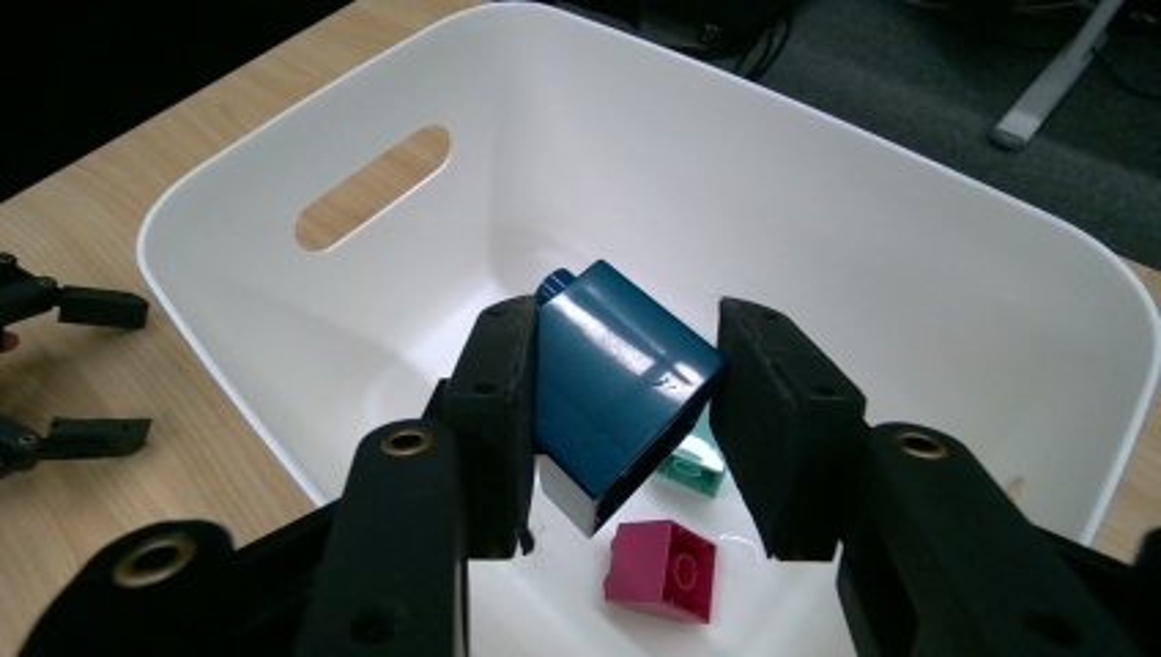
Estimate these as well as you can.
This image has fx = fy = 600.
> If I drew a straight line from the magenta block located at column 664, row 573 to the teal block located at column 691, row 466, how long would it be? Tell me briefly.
That's roughly 5.1 cm.
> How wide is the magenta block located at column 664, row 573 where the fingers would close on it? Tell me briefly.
4.2 cm
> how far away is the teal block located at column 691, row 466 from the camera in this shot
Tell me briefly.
Roughly 25.9 cm.
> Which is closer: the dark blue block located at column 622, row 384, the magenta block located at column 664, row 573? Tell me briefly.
The dark blue block.
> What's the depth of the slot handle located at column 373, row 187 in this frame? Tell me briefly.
Estimated at 40.9 cm.
